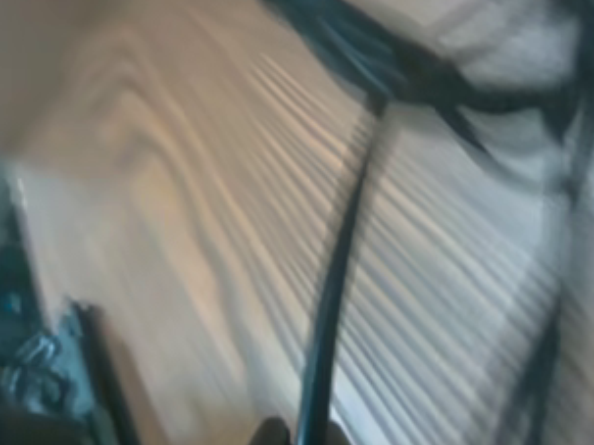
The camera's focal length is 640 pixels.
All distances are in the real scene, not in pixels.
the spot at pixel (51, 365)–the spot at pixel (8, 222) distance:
200 cm
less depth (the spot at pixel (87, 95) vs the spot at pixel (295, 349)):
the spot at pixel (295, 349)
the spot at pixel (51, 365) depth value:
45 cm
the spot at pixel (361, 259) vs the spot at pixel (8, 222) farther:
the spot at pixel (8, 222)
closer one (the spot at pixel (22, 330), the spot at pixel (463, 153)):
the spot at pixel (463, 153)
